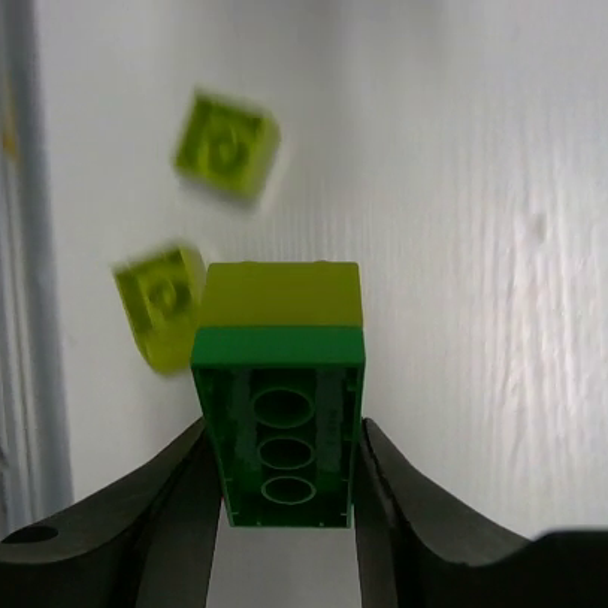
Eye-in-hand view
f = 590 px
[request] Which half of the photo should I crop off to keep the lime brick at (x=159, y=286), right or left?
[reply] right
[request] Which side, right or left, should the arm veer to deliberately nudge the lime brick at (x=159, y=286)?
[reply] left
